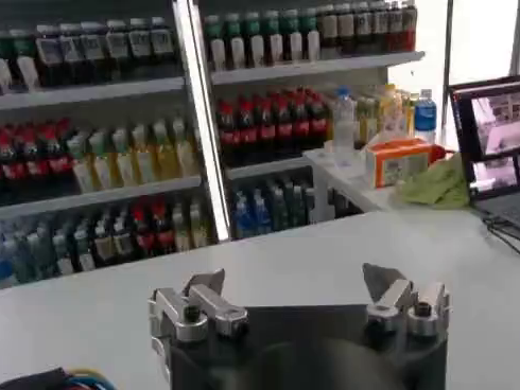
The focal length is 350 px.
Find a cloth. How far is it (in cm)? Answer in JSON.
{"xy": [435, 189], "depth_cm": 72.5}
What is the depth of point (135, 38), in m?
1.194
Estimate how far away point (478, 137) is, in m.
0.706
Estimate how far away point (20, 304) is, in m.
0.529
